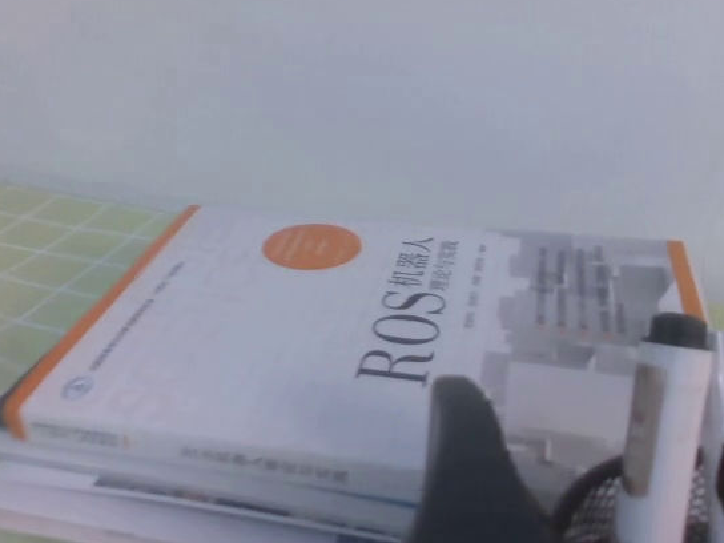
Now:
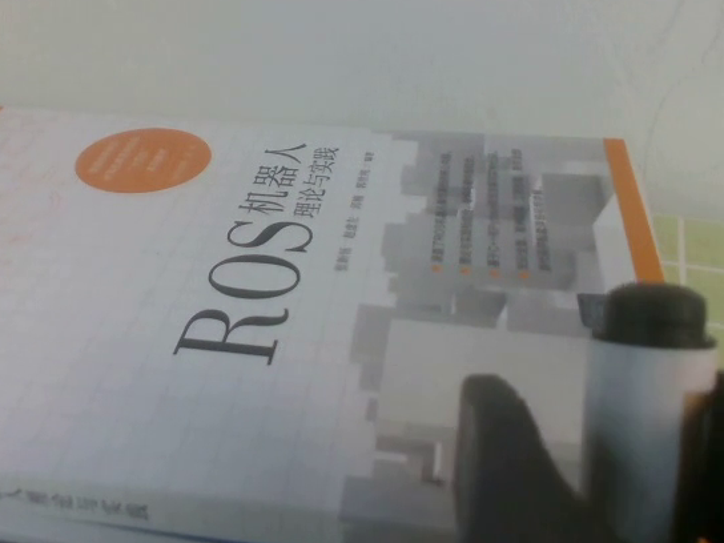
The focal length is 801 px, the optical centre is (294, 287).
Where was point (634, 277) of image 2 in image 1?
hidden
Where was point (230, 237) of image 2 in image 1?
[384, 302]
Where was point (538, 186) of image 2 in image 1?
[615, 274]
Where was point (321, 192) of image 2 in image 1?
[448, 273]
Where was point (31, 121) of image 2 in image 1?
[223, 217]
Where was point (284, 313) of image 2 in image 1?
[430, 354]
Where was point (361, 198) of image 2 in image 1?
[479, 278]
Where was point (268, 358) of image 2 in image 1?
[422, 382]
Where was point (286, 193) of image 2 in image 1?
[422, 273]
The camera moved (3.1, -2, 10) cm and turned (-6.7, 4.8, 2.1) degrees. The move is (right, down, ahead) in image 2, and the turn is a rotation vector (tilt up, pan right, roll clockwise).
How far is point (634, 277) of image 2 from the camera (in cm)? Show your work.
Match in image 1: hidden, so can't triangulate
Depth ≈ 23.8 cm
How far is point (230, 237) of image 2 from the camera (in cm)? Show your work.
Match in image 1: (384, 302)
Lens distortion: small
Without the rotation = (384, 302) rotated by (6.7, -4.8, -2.1) degrees = (316, 206)
Parallax in x = 316 − 230 = 86 px
Pixels from centre = 316 − 294 = 22 px
Depth = (focal length × move right − pixels from centre × move ahead) / parallax = (801 × 3.1 − 22 × 10) / 86 = (2483.1 − 220) / 86 = 2263.1 / 86 = 26.3 cm
